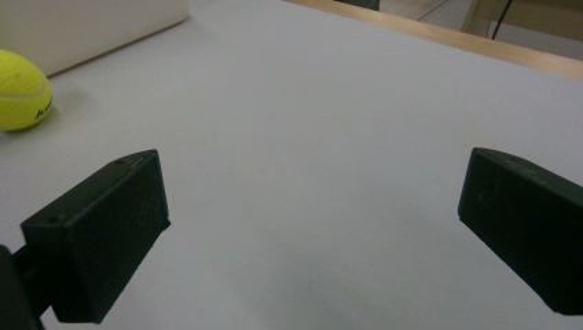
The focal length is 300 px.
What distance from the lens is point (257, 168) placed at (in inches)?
8.94

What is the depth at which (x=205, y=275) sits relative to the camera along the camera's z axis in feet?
0.559

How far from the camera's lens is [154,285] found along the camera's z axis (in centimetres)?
16.7

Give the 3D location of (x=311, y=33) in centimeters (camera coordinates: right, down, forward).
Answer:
(2.6, -17.0, 38.6)

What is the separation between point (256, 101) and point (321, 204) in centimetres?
13.4

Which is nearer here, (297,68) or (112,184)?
(112,184)

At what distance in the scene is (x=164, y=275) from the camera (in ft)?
0.562

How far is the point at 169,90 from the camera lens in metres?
0.306

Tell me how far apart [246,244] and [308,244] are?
0.038m

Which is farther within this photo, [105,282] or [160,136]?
[160,136]

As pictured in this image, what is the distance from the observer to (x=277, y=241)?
0.602ft

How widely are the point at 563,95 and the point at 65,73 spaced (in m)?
0.512

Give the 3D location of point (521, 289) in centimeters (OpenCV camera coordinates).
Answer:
(12.3, 6.6, 15.8)

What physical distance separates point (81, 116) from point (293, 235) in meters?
0.239

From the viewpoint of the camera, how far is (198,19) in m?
0.430

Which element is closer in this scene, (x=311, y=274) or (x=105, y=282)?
(x=105, y=282)

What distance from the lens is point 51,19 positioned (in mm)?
300

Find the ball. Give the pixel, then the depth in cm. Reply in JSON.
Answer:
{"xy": [21, 90], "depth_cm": 24.0}
